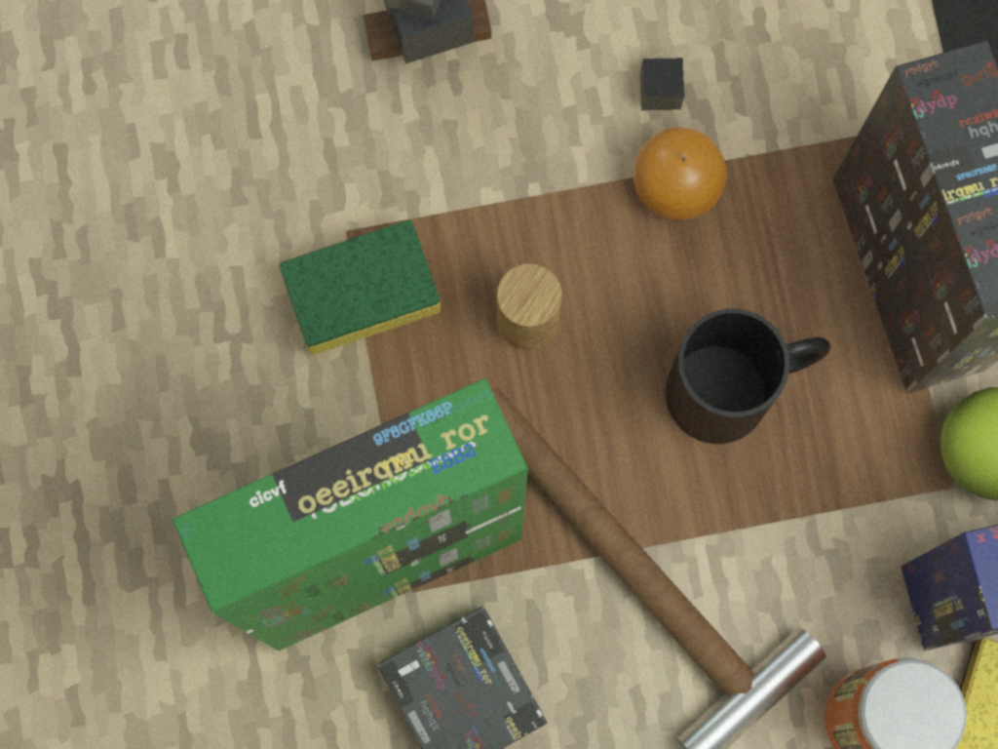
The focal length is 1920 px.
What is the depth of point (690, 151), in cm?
129.7
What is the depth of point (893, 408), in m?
1.320
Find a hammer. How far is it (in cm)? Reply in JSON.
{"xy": [669, 602], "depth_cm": 126.7}
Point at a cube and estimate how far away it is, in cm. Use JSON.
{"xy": [662, 84], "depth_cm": 134.0}
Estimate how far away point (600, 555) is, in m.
1.283
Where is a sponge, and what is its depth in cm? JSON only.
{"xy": [361, 287], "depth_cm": 130.5}
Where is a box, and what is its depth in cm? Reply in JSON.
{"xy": [361, 520], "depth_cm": 99.5}
